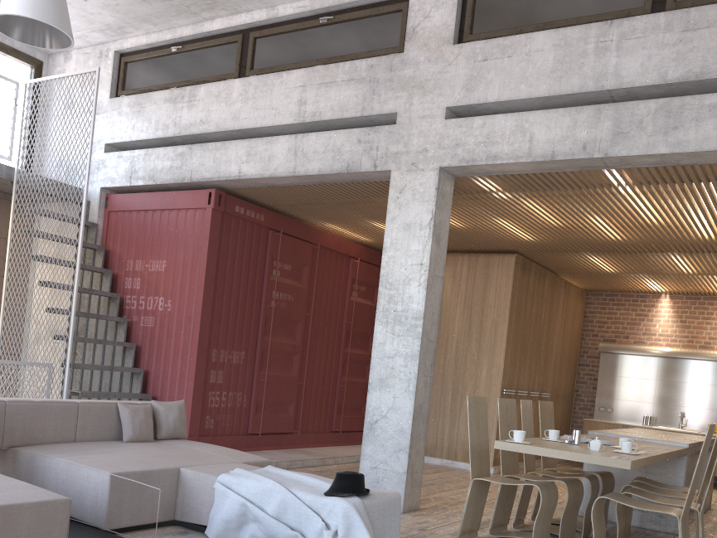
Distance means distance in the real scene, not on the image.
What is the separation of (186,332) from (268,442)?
1.97m

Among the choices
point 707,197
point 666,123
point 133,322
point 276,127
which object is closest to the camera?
point 666,123

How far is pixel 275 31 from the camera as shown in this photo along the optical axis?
27.9 ft

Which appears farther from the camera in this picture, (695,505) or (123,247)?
(123,247)

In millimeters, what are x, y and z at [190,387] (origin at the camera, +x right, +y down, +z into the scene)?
(-1953, 1370, 8386)

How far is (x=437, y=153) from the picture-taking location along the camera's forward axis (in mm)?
7007

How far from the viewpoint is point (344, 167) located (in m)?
7.57

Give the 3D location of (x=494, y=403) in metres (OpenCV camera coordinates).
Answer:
(1.97, 1.93, 10.32)

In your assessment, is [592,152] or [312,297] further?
[312,297]

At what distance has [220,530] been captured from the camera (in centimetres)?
483

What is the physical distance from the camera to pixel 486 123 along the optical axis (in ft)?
22.3

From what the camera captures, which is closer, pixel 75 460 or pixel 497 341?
pixel 75 460

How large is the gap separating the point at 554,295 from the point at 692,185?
560 cm

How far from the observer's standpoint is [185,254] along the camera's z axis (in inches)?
346

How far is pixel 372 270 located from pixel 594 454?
6.84 meters

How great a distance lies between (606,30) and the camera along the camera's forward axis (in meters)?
6.33

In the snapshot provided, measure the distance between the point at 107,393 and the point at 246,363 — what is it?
1.78m

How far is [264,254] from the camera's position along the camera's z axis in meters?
9.45

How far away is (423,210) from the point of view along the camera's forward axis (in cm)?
697

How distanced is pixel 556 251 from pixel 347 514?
22.7 ft

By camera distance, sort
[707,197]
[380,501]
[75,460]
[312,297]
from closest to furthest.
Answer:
[380,501]
[75,460]
[707,197]
[312,297]

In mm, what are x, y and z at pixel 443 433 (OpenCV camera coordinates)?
(1280, 2459, 10653)

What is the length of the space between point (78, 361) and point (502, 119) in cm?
610
